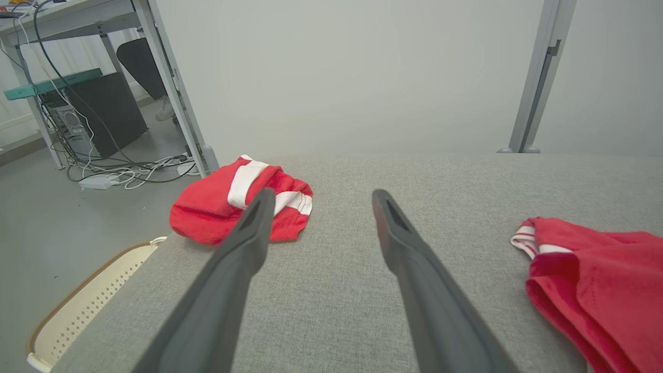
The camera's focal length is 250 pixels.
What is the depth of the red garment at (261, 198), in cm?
30.4
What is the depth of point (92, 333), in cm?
22.4
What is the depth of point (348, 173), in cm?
40.1
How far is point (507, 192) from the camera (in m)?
0.306
